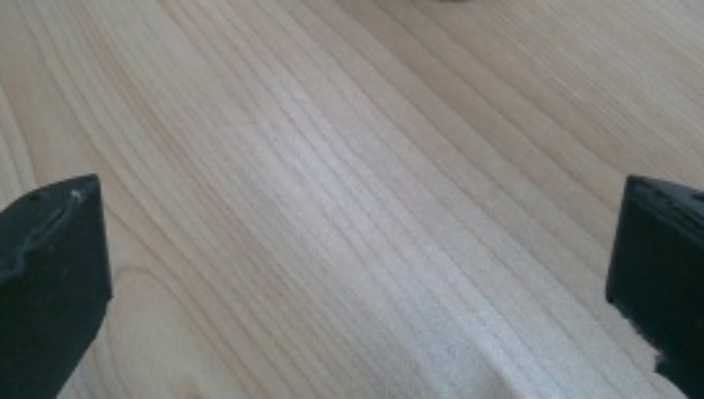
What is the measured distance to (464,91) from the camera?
0.606ft

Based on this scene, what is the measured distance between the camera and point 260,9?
208mm

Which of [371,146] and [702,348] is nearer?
[702,348]

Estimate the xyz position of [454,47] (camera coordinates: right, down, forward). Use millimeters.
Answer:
(35, -52, 195)

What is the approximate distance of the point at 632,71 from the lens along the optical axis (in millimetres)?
187

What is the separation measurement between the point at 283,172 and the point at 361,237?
0.032 meters

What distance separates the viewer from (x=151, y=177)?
0.559 feet

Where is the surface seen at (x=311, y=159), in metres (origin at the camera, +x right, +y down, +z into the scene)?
(-0.013, -0.012, 0.173)

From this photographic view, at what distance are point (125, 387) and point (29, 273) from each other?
3.28 inches

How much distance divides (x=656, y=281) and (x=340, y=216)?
0.296 ft

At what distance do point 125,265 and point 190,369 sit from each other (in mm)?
36

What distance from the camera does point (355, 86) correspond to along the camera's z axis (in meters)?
0.187

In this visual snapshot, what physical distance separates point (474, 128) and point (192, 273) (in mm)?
95

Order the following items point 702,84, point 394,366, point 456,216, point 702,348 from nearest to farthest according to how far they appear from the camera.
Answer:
point 702,348 < point 394,366 < point 456,216 < point 702,84

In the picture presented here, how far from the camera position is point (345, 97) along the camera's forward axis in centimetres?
18.5

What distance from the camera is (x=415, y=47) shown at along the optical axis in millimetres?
195

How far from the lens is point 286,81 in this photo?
0.189 meters

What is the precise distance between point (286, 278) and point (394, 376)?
0.038 metres

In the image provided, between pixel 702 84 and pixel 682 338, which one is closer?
pixel 682 338

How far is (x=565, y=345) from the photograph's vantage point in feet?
0.471

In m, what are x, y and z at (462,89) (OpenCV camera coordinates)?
(0.036, -0.036, 0.185)

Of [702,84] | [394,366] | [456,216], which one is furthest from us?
[702,84]
